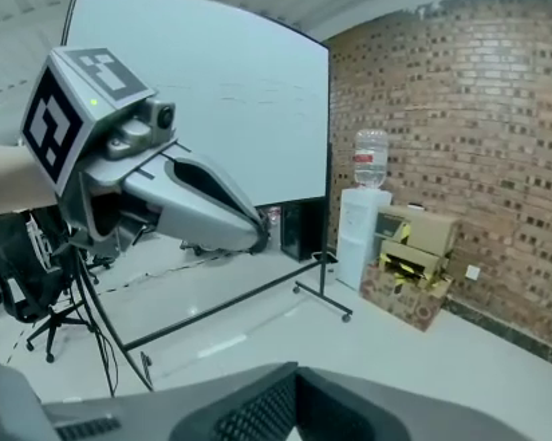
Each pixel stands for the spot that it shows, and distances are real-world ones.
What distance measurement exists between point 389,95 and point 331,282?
66.42 inches

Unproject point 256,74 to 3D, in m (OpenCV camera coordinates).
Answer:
(-0.093, -0.628, 0.798)

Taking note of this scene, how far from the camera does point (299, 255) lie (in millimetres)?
2137

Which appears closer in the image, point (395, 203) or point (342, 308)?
point (342, 308)

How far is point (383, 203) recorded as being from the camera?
4.682 feet

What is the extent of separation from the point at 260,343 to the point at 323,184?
1.039m

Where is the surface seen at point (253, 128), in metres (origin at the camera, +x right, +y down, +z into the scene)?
(-0.097, -0.394, 0.847)

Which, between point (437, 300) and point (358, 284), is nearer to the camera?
point (437, 300)

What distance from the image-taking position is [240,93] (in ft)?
2.552

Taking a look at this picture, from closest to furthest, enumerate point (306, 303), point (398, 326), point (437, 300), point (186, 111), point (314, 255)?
point (186, 111)
point (437, 300)
point (398, 326)
point (306, 303)
point (314, 255)

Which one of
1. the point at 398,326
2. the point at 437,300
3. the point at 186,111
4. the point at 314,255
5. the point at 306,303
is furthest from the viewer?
the point at 314,255

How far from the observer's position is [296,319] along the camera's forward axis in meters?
1.283

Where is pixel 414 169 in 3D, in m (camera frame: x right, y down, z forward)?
(1.058, -0.431, 1.364)

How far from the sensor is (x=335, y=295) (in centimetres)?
152.3

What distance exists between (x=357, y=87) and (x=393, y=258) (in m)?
1.580

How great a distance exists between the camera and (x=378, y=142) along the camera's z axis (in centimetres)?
135.1

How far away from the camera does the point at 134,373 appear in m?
0.845

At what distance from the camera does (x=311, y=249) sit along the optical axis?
220.6 centimetres

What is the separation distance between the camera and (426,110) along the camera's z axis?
120.5 centimetres

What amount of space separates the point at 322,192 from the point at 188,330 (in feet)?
4.147

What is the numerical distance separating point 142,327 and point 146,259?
133.6 centimetres

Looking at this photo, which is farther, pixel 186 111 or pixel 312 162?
pixel 312 162

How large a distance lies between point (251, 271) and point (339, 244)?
36.25 inches
